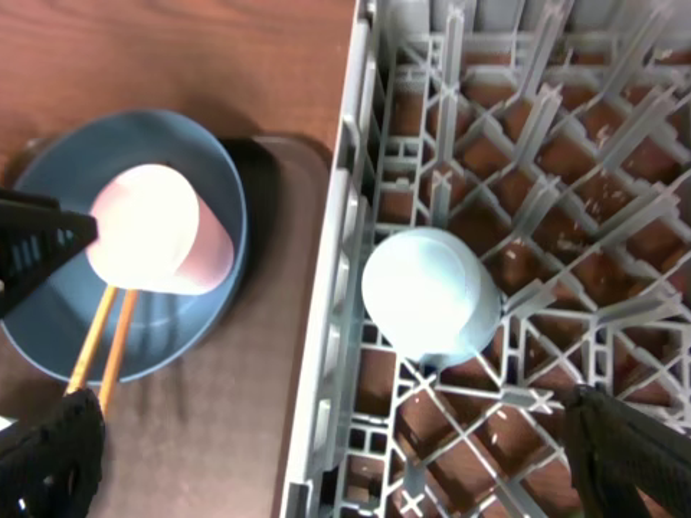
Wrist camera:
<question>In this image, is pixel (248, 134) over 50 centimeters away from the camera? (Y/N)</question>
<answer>N</answer>
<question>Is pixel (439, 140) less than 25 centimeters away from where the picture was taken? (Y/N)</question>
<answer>N</answer>
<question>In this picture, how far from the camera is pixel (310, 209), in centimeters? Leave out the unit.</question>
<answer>35.7</answer>
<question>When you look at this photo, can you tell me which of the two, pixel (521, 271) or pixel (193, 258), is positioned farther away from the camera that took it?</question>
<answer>pixel (521, 271)</answer>
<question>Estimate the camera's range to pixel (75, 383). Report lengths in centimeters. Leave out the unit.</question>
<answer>29.0</answer>
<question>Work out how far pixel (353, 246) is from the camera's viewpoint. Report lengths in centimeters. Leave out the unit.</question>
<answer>28.1</answer>
